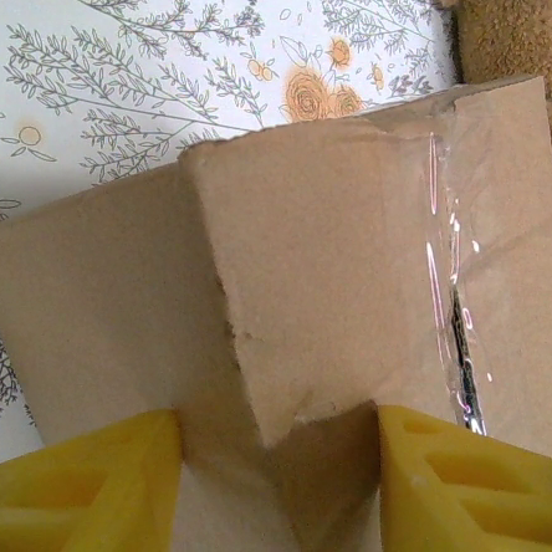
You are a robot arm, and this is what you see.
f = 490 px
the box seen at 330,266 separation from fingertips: 3.5 centimetres.
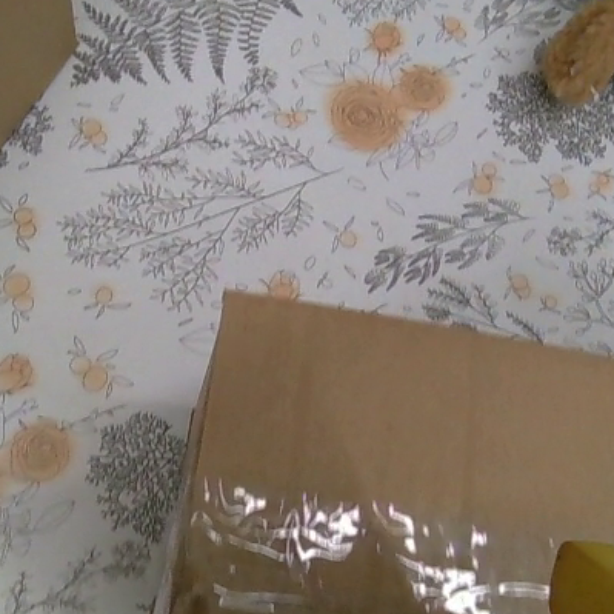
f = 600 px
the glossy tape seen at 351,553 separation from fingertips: 4.0 centimetres.
